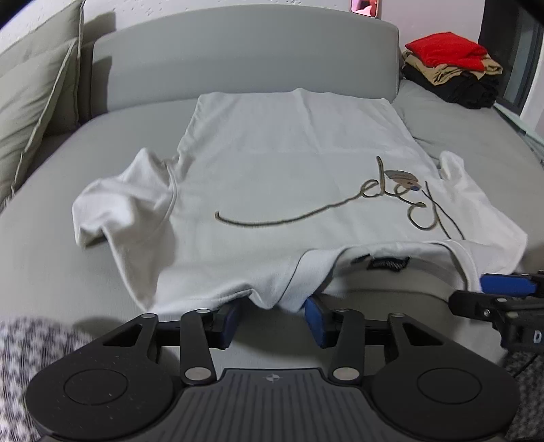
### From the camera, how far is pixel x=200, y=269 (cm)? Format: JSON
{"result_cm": 18.4}

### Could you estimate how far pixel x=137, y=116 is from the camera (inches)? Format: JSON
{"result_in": 18.1}

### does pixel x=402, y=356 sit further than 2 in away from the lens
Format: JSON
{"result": true}

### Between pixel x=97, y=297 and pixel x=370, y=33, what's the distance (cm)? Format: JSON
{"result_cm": 73.0}

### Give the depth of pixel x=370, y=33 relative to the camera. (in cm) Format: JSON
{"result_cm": 43.9}

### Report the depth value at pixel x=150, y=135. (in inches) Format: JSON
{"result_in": 15.2}

